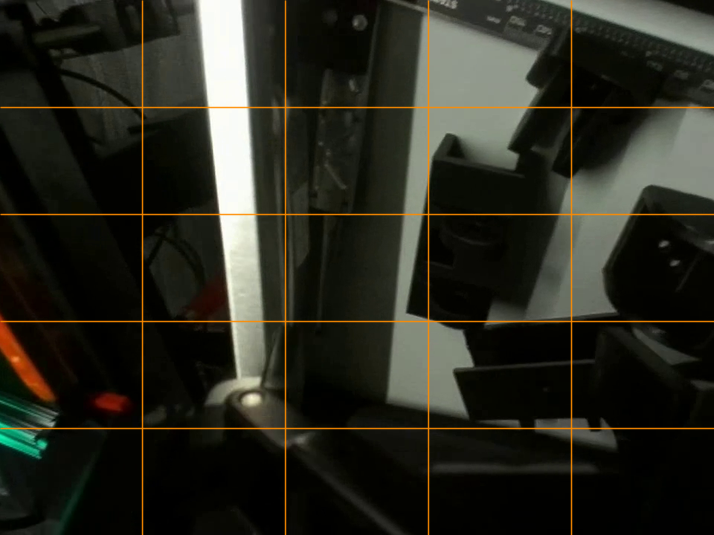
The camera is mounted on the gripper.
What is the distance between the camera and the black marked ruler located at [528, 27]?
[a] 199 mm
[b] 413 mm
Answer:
a
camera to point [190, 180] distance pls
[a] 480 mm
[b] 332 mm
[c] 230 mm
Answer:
a
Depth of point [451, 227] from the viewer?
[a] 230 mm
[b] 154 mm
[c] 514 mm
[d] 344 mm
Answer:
a
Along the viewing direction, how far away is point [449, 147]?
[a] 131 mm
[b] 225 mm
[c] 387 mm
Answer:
b
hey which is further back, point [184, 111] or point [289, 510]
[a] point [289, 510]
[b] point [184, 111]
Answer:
b
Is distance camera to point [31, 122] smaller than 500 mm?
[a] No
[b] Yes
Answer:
b
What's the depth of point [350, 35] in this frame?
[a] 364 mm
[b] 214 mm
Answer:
b
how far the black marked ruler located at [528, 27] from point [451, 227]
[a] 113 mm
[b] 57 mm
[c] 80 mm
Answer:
c
